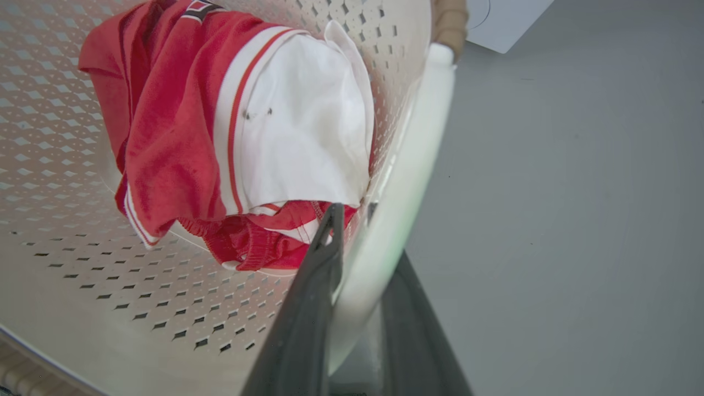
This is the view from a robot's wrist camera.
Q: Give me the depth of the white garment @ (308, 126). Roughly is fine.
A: The white garment @ (308, 126) sits 18 centimetres from the camera.
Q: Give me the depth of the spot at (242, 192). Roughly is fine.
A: The spot at (242, 192) sits 19 centimetres from the camera.
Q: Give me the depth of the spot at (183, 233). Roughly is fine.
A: The spot at (183, 233) sits 24 centimetres from the camera.
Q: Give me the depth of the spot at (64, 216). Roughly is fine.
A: The spot at (64, 216) sits 21 centimetres from the camera.
